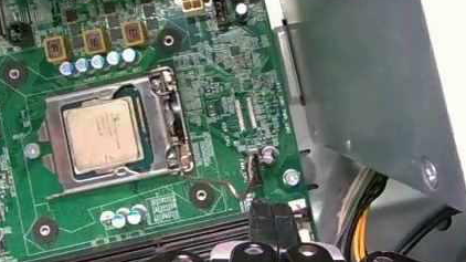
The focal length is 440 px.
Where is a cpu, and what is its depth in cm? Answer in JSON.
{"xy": [104, 134], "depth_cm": 20.5}
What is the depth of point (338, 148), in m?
0.163
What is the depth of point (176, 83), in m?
0.211
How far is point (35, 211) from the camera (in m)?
0.208
